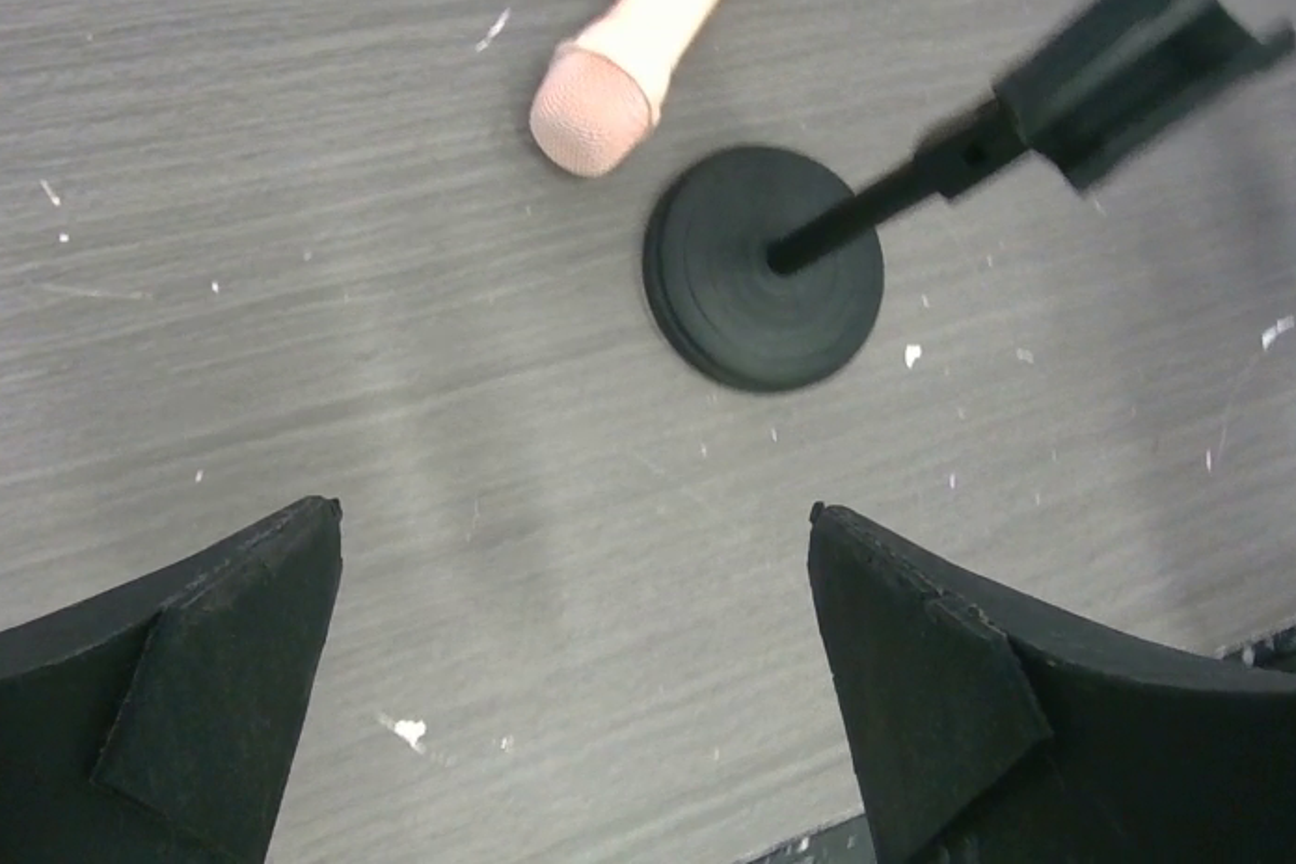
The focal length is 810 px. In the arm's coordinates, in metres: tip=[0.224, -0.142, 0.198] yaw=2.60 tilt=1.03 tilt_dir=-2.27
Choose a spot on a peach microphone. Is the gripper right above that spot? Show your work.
Peach microphone: at (606, 82)
Spot straight below the gripper: (467, 529)
Offset right in the picture ≈ 0.043 m
Offset up in the picture ≈ 0.168 m
Picture right, in the arm's axes = (cos(yaw), sin(yaw)) = (cos(2.60), sin(2.60)) = (-0.857, 0.516)
Picture up, in the arm's axes = (-sin(yaw), cos(yaw)) = (-0.516, -0.857)
Move = offset right × picture right + offset up × picture up = 0.043 × (-0.857, 0.516) + 0.168 × (-0.516, -0.857) = (-0.124, -0.122) m
Goal = tip + move = (0.224, -0.142) + (-0.124, -0.122) = (0.100, -0.264) m
Length of the move = √((-0.124)² + (-0.122)²) = 0.174 m
Lined up (within 0.02 m)? 0.174 ≥ 0.02, so no
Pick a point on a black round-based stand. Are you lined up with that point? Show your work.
Black round-based stand: at (764, 324)
Spot straight below the gripper: (467, 529)
Offset right in the picture ≈ 0.122 m
Offset up in the picture ≈ 0.086 m
Picture right, in the arm's axes = (cos(yaw), sin(yaw)) = (cos(2.60), sin(2.60)) = (-0.857, 0.516)
Picture up, in the arm's axes = (-sin(yaw), cos(yaw)) = (-0.516, -0.857)
Move = offset right × picture right + offset up × picture up = 0.122 × (-0.857, 0.516) + 0.086 × (-0.516, -0.857) = (-0.149, -0.011) m
Goal = tip + move = (0.224, -0.142) + (-0.149, -0.011) = (0.075, -0.153) m
Length of the move = √((-0.149)² + (-0.011)²) = 0.149 m
Lined up (within 0.02 m)? 0.149 ≥ 0.02, so no
